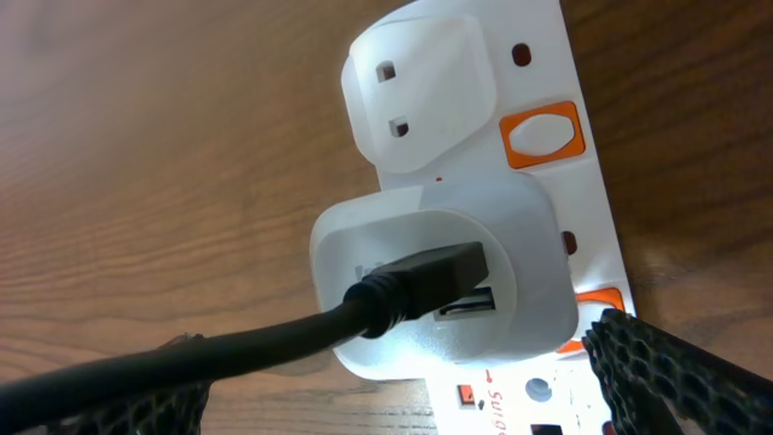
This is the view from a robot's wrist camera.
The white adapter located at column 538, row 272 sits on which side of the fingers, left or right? right
